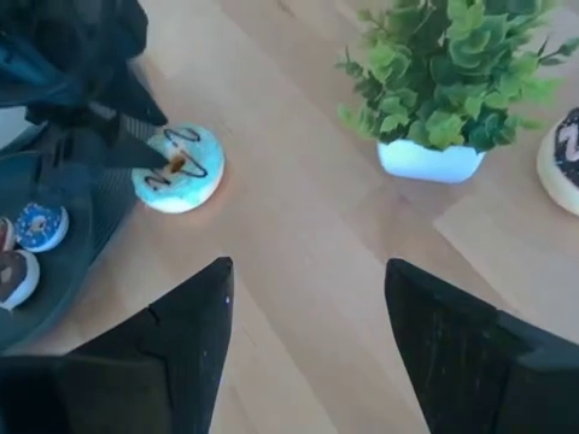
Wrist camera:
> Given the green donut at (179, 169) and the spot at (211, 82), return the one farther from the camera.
It's the spot at (211, 82).
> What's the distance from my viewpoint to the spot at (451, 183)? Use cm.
It's 29.4 cm away.
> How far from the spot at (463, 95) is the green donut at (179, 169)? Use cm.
About 22.0 cm.
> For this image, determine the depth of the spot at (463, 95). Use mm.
Depth: 199 mm.
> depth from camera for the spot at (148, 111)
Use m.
Depth: 0.335 m.
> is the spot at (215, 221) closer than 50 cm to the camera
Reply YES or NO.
YES
